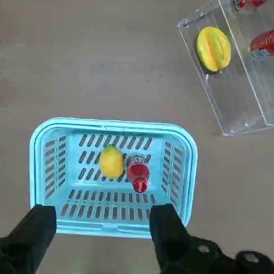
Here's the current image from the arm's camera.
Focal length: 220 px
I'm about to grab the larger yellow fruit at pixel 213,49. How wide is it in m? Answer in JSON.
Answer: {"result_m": 0.077}
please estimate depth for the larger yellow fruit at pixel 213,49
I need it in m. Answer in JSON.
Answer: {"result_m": 0.501}
